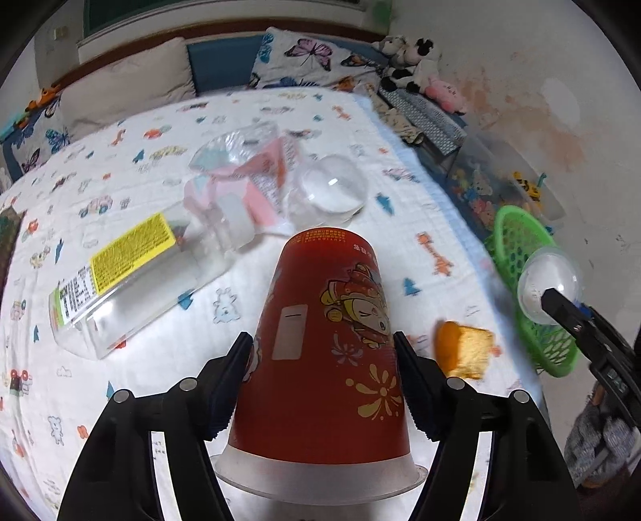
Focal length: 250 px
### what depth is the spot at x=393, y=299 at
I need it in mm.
Approx. 193 mm.

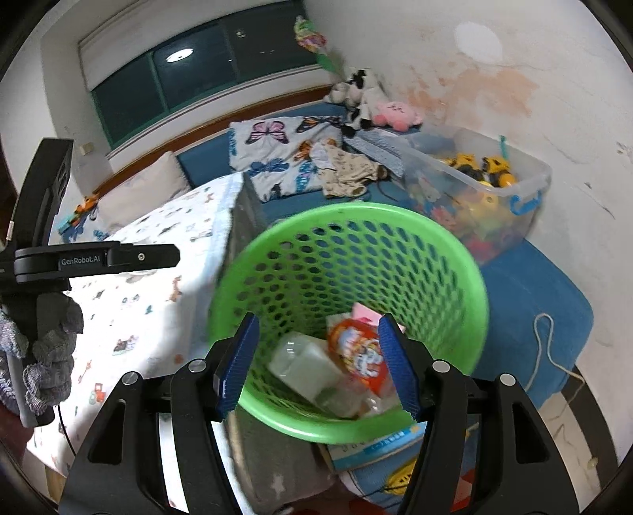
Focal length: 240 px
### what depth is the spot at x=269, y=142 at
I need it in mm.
Approx. 1104 mm.

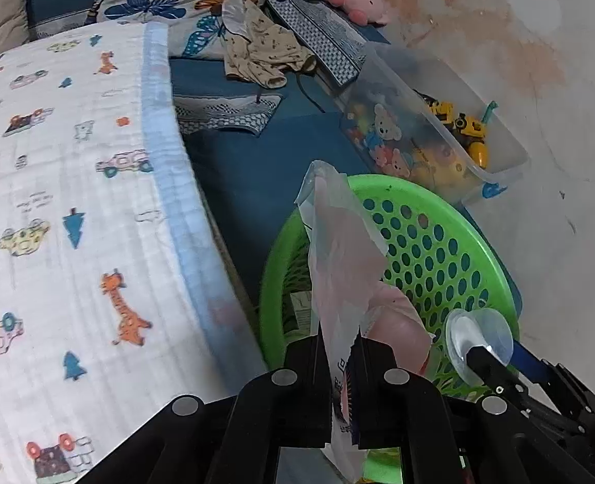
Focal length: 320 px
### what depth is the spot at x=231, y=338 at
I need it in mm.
Approx. 189 mm.

